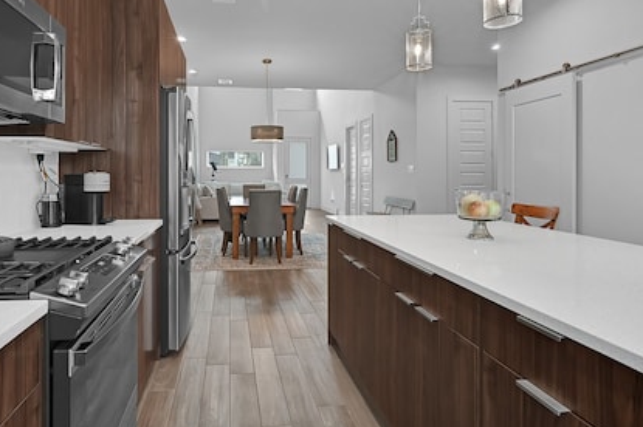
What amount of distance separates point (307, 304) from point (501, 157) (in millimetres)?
2610

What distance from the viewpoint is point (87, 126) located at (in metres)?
2.37

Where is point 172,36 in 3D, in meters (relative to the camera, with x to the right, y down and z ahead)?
(-1.05, -1.25, 3.49)

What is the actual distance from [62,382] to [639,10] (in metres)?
4.29

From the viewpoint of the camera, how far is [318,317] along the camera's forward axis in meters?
4.11

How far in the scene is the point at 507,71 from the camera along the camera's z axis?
5.39 metres

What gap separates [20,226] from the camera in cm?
236

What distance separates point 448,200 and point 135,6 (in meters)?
5.64

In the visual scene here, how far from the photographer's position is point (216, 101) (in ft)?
44.0

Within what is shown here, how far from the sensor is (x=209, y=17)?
4999 mm

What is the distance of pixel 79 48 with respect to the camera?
7.43 feet

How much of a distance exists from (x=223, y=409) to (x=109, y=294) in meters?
1.30

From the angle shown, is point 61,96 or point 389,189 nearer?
point 61,96

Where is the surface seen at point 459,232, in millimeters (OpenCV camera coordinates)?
(645, 90, 2502)

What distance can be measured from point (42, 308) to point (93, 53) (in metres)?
1.82

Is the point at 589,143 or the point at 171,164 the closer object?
the point at 171,164

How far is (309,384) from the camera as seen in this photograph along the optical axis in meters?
2.83

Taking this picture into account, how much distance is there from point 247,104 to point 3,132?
1212 centimetres

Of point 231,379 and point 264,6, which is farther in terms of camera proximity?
point 264,6

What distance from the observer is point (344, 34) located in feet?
19.0

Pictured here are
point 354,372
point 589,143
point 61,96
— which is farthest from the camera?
point 589,143

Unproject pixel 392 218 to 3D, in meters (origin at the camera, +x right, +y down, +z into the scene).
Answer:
(0.42, 0.03, 3.11)

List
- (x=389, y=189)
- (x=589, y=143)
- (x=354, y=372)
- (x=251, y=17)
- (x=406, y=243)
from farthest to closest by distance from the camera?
(x=389, y=189), (x=251, y=17), (x=589, y=143), (x=354, y=372), (x=406, y=243)
